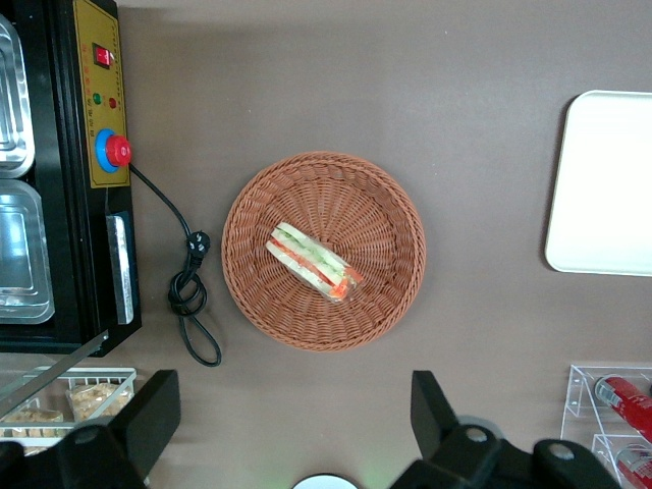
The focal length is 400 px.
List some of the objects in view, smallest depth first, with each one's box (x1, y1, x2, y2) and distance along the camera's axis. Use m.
- black toaster oven: [0, 0, 141, 355], 0.486 m
- wrapped sandwich: [266, 222, 363, 303], 0.519 m
- clear plastic container: [0, 179, 54, 324], 0.526 m
- red soda can: [594, 375, 652, 442], 0.584 m
- brown wicker basket: [222, 152, 426, 351], 0.589 m
- white tray: [546, 91, 652, 276], 0.595 m
- packaged bread: [0, 408, 65, 438], 0.642 m
- packaged bread: [66, 383, 133, 422], 0.647 m
- clear plastic bin: [560, 365, 652, 489], 0.665 m

